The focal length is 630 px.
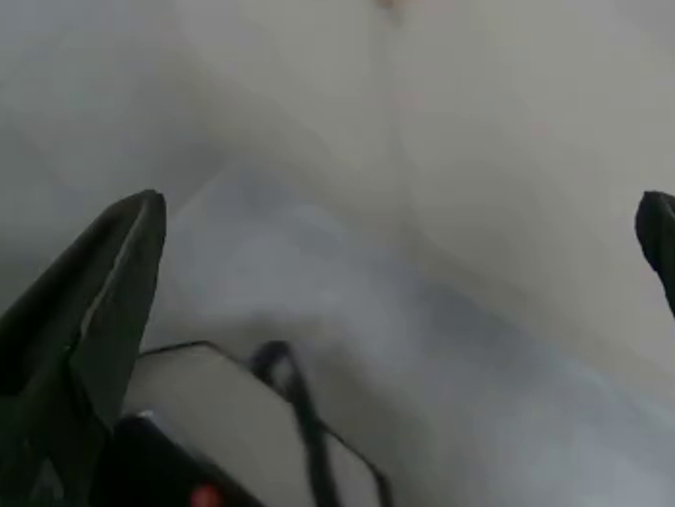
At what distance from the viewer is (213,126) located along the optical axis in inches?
39.96

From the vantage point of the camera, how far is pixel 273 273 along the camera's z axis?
1.002 meters

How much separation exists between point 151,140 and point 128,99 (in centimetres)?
8.6

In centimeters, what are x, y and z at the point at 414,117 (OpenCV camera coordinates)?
(7.7, -13.7, 62.4)

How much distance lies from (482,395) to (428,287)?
172 mm

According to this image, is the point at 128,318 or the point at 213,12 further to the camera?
the point at 213,12

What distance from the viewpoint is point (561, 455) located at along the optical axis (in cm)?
80.6

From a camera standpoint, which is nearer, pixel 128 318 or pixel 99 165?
pixel 128 318

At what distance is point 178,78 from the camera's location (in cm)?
94.4

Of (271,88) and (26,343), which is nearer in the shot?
(26,343)

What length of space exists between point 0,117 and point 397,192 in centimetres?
50.5

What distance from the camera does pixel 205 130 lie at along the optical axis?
1055mm

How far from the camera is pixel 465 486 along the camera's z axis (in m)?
0.815

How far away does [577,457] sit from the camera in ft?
2.626

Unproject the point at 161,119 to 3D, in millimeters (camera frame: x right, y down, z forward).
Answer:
(-275, -211, 985)

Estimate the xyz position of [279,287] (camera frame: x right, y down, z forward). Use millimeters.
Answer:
(-91, 52, 992)

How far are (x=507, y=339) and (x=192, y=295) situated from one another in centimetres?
49.5

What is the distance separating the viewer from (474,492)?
810 millimetres

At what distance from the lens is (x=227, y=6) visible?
0.672 m

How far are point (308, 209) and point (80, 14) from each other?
1.416ft

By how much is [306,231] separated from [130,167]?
29.1 centimetres

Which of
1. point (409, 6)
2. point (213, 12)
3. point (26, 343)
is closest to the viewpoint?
point (26, 343)

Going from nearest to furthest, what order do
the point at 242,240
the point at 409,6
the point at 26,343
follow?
the point at 26,343, the point at 409,6, the point at 242,240
